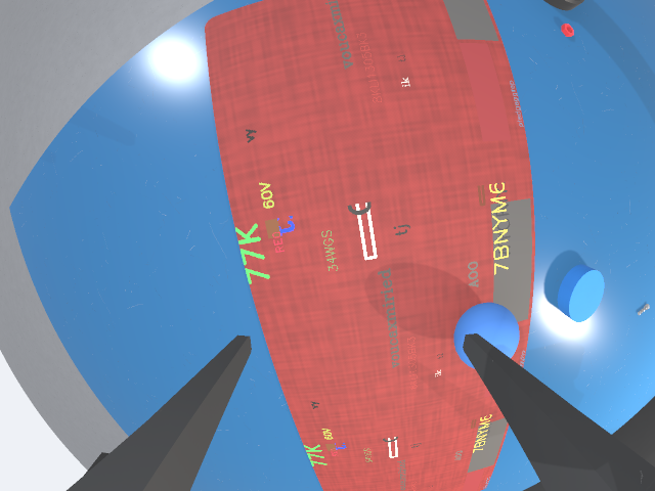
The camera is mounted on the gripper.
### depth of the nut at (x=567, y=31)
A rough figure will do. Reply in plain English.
Roughly 15 centimeters from the viewpoint.

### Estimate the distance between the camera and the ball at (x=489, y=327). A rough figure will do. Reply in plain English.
That's 18 centimeters.

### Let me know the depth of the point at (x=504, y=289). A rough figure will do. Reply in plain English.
Somewhere near 22 centimeters.

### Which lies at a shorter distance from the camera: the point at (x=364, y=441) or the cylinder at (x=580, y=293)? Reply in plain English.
Closer: the cylinder at (x=580, y=293)

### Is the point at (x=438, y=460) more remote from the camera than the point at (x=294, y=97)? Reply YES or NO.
YES

